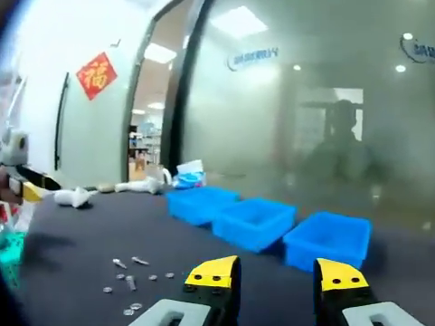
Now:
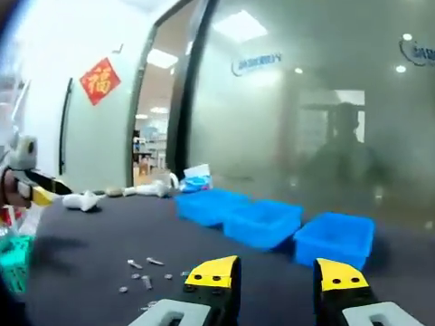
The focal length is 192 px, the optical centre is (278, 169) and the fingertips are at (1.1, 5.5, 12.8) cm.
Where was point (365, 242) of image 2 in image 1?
[362, 243]
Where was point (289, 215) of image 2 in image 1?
[283, 214]
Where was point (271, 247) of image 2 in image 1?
[262, 248]
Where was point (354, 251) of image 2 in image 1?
[351, 253]
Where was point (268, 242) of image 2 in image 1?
[258, 243]
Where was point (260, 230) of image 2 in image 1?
[251, 230]
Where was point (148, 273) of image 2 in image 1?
[133, 274]
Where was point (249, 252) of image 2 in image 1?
[241, 252]
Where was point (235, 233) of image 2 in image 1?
[225, 233]
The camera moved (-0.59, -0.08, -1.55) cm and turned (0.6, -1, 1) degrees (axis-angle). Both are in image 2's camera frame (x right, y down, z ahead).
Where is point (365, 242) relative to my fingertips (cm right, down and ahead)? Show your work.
Match in image 1: (362, 243)
Lens distortion: too large to triangulate
Depth ≈ 26.7 cm
Right of the camera ≈ 13.9 cm
Down from the camera ≈ 11.6 cm
Offset = (right, down, depth) - fingertips = (13.9, 11.6, 26.7) - (1.1, 5.5, 12.8) = (12.8, 6.1, 13.9) cm
If I closed now, would that point be between the fingertips? no
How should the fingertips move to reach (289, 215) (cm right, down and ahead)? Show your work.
Match in image 1: (283, 214)
Lens distortion: small
Without the rotation = (283, 214) rotated by (-0.6, 1, -1) degrees = (287, 216)
Disparity in x = 287 - 289 = -2 px, too small to triangulate
Depth ≈ 38.9 cm
Right of the camera ≈ 2.3 cm
Down from the camera ≈ 9.5 cm
Offset = (right, down, depth) - fingertips = (2.3, 9.5, 38.9) - (1.1, 5.5, 12.8) = (1.2, 4.0, 26.1) cm
If I closed now, would that point be between the fingertips? no
